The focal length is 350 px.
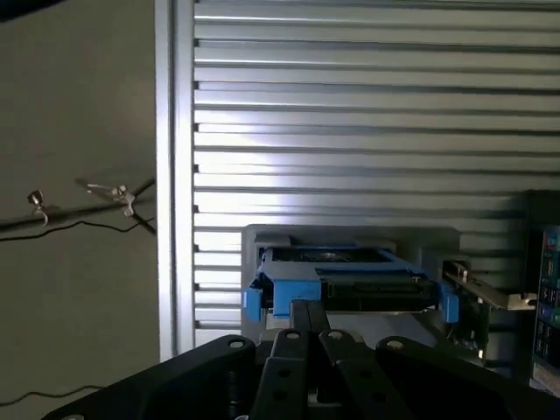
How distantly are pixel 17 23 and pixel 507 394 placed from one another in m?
1.66

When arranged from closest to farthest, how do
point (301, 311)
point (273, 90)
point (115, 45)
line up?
point (301, 311) < point (273, 90) < point (115, 45)

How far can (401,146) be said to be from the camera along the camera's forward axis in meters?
0.34

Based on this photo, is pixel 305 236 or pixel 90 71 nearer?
pixel 305 236

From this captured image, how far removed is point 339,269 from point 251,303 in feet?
0.23

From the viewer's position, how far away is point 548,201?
310 millimetres

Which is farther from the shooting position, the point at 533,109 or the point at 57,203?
the point at 57,203

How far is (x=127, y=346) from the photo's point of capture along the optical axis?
1.26 m

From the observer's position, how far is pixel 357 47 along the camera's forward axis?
329 millimetres

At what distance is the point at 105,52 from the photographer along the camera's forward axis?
3.986ft

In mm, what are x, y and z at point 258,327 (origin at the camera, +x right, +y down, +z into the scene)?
(-21, 114, 344)

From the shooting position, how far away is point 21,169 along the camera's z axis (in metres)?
1.26

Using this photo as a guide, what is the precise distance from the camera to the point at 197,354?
9.7 centimetres

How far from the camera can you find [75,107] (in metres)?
1.23

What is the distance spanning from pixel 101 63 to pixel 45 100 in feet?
0.80

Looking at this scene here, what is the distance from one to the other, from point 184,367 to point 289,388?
0.03m

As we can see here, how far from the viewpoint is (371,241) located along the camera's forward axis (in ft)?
1.05

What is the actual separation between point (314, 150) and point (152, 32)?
1.15 meters

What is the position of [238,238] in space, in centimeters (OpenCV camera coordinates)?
(-4.1, 2.5, 34.7)

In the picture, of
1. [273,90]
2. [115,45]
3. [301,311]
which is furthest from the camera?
[115,45]

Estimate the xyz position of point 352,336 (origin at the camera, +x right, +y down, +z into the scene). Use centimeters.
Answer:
(2.4, 4.0, 11.2)

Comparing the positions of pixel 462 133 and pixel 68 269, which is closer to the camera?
pixel 462 133

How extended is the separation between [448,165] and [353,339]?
287 mm
